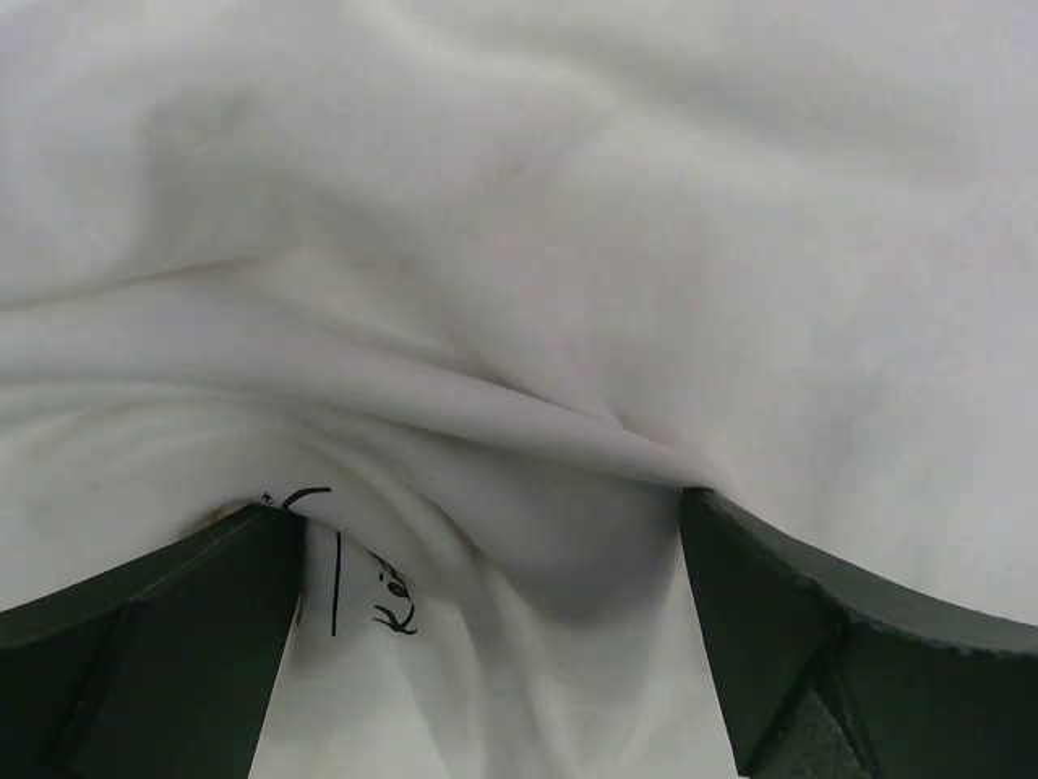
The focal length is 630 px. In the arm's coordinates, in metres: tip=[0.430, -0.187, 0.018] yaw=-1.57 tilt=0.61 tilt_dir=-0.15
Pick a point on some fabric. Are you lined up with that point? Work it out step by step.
Fabric: at (503, 271)
Spot straight below the gripper: (494, 499)
Error right in the image: about 0.002 m
Error up in the image: about 0.052 m
Image right, in the arm's axes = (cos(yaw), sin(yaw)) = (cos(-1.57), sin(-1.57)) = (0.001, -1.000)
Image up, in the arm's axes = (-sin(yaw), cos(yaw)) = (1.000, 0.001)
Move = error right * image right + error up * image up = 0.002 * (0.001, -1.000) + 0.052 * (1.000, 0.001) = (0.052, -0.002) m
Target = tip + move = (0.430, -0.187) + (0.052, -0.002) = (0.482, -0.189) m
Distance to move = sqrt(0.052^2 + (-0.002)^2) = 0.052 m
Lined up (within 0.02 m)? 0.052 >= 0.02, so no
